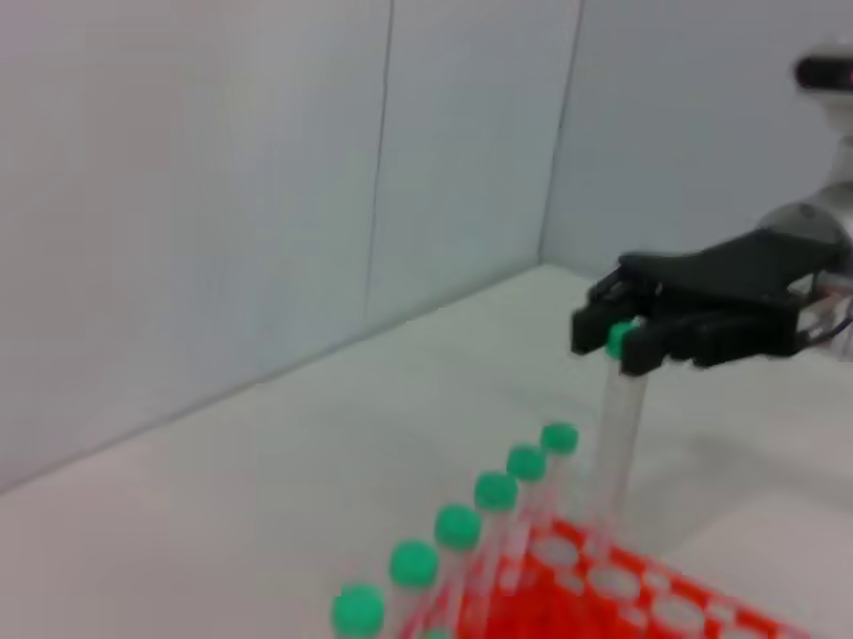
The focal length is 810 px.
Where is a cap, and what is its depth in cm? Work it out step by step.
Pixel: (413, 569)
Edge pixels: (389, 564), (437, 564)
Span in the image = 437 - 389 = 48 px
Actual span ≈ 2.0 cm
Depth = focal length · actual span / span in the image = 810 · 2.0 / 48 = 33.8 cm
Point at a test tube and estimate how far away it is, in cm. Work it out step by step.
Pixel: (627, 392)
Edge pixels: (599, 439), (635, 442)
Span in the image = √((635 - 599)² + (442 - 439)²) = 36 px
Actual span ≈ 2.0 cm
Depth = focal length · actual span / span in the image = 810 · 2.0 / 36 = 45.0 cm
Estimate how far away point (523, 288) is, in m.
1.013
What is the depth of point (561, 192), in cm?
108.2
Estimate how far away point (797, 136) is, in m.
0.905
